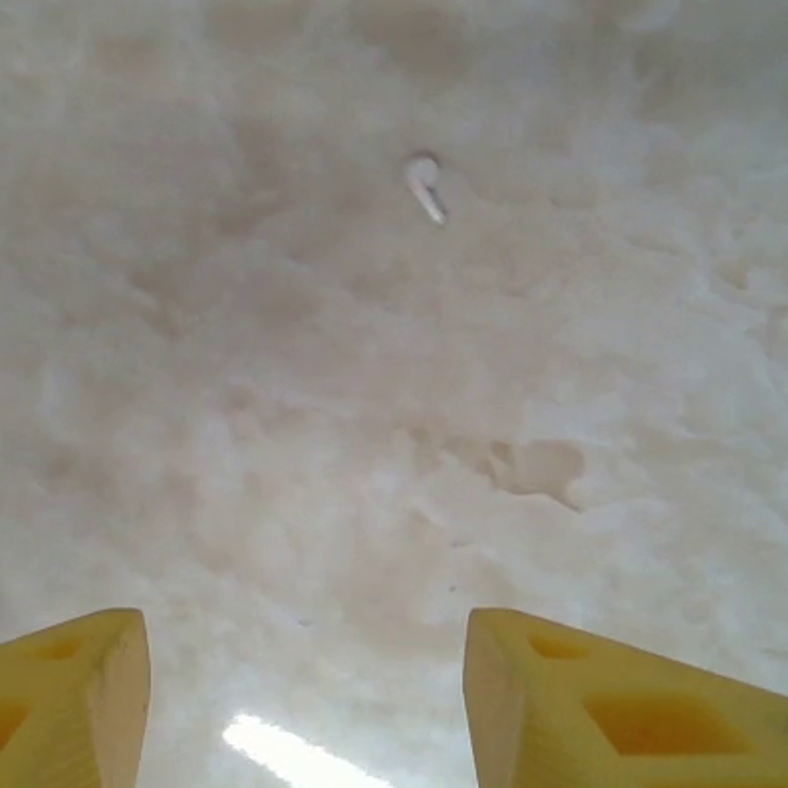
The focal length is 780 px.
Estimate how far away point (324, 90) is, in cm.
40.3
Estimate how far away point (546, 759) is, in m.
0.07
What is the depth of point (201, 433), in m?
0.40
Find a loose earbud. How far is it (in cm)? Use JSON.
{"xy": [421, 187], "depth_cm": 36.7}
